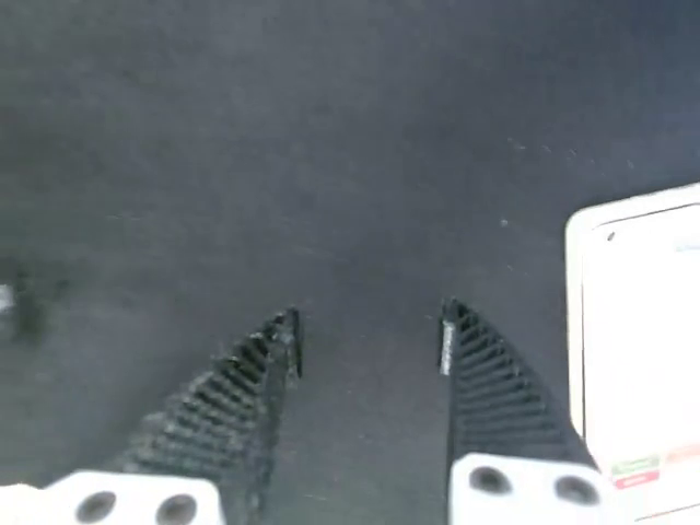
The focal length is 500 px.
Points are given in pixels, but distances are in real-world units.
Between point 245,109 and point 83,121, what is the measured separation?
0.051 metres

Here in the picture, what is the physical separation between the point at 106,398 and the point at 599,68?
21.3cm

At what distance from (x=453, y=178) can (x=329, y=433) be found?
0.381ft

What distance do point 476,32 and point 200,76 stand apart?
0.287 ft

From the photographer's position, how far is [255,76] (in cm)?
15.8

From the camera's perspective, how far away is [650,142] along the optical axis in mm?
176

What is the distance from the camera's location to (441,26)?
157 mm

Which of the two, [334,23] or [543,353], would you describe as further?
[543,353]

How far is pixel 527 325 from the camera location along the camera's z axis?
0.652ft

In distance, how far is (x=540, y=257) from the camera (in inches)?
7.41

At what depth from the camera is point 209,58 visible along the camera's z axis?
0.155 m

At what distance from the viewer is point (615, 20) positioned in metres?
0.160

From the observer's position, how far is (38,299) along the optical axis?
0.177m

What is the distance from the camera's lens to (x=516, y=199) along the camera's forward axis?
0.588 ft

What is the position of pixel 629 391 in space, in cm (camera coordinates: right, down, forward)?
(12.0, 5.5, 21.0)

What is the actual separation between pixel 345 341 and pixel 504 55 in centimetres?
11.5

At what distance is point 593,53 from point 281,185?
111mm

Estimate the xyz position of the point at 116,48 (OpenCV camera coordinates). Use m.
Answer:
(-0.068, -0.064, 0.151)

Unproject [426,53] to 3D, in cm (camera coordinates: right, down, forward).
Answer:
(2.7, -6.6, 15.9)
